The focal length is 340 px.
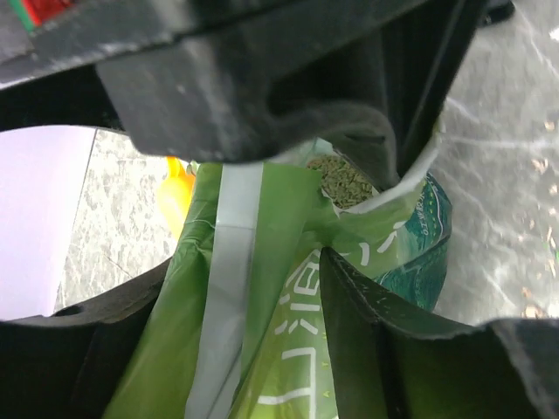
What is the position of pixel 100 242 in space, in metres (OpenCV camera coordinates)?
(-0.313, 0.054, 0.596)

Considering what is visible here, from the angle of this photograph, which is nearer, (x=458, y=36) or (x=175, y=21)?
(x=175, y=21)

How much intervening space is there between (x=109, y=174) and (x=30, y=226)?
184 millimetres

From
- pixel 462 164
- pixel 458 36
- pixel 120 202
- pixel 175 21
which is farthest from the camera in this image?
pixel 120 202

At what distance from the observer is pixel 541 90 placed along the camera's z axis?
26.5 cm

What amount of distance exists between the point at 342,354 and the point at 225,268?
0.143ft

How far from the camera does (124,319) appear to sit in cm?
7.1

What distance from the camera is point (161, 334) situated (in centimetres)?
9.0

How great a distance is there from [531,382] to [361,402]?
55 mm

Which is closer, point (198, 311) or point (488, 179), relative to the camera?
point (198, 311)

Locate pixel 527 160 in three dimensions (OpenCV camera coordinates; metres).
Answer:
(0.196, -0.041, 0.267)

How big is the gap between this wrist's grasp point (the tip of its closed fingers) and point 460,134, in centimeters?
23.5

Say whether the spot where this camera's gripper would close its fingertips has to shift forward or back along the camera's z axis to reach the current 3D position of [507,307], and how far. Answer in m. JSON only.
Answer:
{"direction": "forward", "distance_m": 0.118}

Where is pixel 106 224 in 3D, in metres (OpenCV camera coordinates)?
(-0.296, 0.023, 0.587)

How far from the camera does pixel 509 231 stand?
27.0 cm

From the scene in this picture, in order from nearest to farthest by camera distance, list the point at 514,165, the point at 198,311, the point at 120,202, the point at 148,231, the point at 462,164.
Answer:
1. the point at 198,311
2. the point at 514,165
3. the point at 462,164
4. the point at 148,231
5. the point at 120,202

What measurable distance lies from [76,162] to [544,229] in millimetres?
711

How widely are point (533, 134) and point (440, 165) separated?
7.0 centimetres

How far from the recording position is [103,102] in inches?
4.86

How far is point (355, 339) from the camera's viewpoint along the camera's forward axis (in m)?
0.083

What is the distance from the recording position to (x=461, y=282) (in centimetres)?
28.6

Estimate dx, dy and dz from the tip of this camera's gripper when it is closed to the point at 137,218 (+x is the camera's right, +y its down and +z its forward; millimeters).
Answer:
(-217, -7, 391)

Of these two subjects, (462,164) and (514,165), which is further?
(462,164)

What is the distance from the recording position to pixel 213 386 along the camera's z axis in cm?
11.1

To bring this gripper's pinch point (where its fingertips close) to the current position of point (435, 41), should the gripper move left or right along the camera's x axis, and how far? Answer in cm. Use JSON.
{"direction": "right", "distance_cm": 4.3}

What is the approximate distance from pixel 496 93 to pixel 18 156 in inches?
26.92

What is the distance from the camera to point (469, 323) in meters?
0.281
